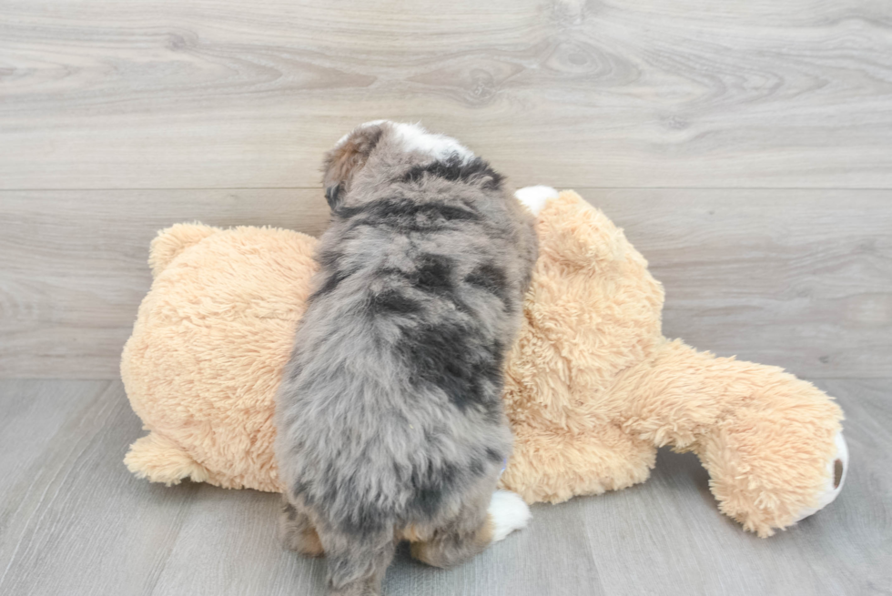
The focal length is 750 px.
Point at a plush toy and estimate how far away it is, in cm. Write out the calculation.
Pixel: (547, 394)
Endpoints: (137, 334), (836, 416)
Size in pixels = √((836 - 137)² + (416 - 334)²) = 704 px
Real size ≈ 62.0 cm
Depth = focal length × real size / size in pixels = 750 × 62.0 / 704 = 66.1 cm
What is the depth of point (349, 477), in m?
0.538
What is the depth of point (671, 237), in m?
0.786
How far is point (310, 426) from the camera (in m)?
0.549
